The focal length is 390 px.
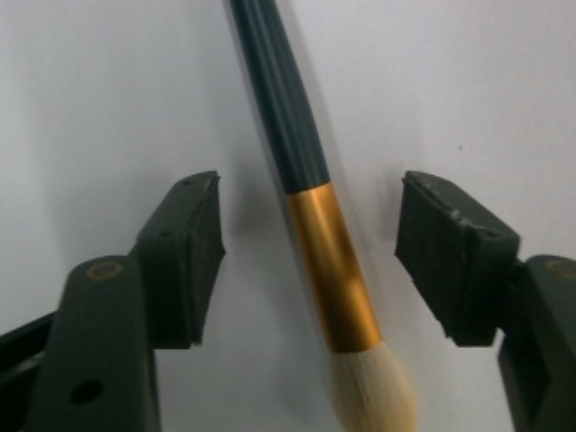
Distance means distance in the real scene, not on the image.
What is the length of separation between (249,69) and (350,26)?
1.13 inches

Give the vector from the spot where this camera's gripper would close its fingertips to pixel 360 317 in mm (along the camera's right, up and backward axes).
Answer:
(10, -20, 9)

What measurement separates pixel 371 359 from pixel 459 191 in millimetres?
50

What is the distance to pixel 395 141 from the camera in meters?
0.106

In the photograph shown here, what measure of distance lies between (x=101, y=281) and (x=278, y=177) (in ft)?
0.185

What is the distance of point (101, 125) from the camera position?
0.108 m

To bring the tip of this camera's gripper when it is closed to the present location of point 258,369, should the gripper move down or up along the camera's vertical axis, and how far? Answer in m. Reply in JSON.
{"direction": "down", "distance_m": 0.040}

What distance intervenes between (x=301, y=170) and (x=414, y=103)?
0.036 m

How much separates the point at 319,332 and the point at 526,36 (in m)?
0.098

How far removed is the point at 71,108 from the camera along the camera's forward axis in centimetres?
10.8

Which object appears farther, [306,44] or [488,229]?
[306,44]

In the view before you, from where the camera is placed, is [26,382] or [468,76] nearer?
[26,382]

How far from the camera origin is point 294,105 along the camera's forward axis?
10.0cm

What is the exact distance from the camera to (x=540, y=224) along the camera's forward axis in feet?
0.355

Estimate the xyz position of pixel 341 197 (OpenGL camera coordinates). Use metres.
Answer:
(0.015, 0.005, -0.109)

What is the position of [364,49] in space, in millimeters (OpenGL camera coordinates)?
(20, 44, -103)

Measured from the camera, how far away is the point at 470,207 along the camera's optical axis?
7.6 cm

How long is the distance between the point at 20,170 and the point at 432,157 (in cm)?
11.6

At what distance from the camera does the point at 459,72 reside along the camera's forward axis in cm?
10.3

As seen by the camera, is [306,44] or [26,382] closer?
[26,382]

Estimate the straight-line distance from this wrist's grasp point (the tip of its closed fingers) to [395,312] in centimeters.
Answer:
3.1

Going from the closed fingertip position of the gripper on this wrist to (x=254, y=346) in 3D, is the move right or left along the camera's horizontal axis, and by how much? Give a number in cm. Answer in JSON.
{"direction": "left", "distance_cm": 1.9}

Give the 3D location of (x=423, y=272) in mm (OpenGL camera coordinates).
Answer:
(30, -12, -85)

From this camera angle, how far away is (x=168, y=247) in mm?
67

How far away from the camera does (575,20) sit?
0.328 ft
